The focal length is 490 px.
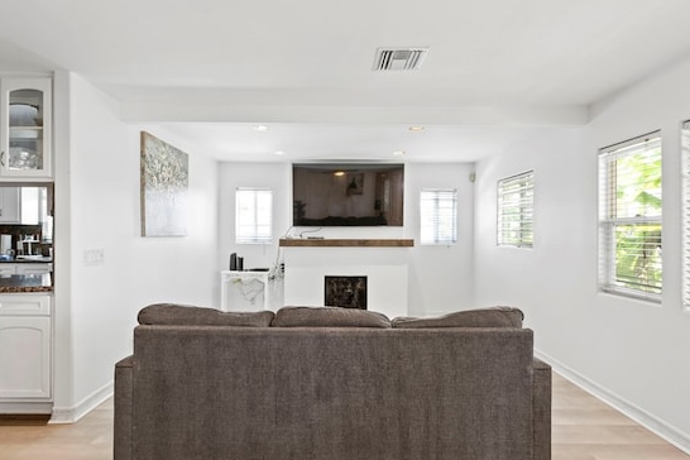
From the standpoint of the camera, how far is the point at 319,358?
7.60 ft

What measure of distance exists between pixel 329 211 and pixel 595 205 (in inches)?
150

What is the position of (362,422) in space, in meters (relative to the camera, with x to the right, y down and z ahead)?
(0.08, 0.91, 2.31)

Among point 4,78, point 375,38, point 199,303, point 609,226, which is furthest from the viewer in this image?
point 199,303

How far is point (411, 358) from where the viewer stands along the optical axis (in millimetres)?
2317

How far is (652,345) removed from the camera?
3246mm

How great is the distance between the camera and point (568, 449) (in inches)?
114

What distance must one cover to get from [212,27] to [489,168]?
4890mm

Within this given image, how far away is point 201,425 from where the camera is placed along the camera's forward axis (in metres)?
2.31

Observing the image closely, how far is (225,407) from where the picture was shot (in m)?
2.31

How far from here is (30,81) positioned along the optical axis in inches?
130

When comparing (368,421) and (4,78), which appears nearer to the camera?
(368,421)

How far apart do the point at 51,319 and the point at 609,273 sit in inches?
164

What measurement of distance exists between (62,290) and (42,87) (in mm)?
1390

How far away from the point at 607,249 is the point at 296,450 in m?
2.99

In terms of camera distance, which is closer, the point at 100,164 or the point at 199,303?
the point at 100,164

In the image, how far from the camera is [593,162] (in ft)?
13.1

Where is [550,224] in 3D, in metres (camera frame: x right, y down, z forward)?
(2.00, -0.06, 4.75)

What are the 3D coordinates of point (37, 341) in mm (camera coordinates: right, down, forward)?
(-2090, 759, 3287)

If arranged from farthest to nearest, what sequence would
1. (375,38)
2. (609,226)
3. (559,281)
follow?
1. (559,281)
2. (609,226)
3. (375,38)

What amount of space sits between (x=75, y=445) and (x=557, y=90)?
13.2 ft

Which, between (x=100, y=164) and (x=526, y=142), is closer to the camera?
(x=100, y=164)

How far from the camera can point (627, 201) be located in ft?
11.9
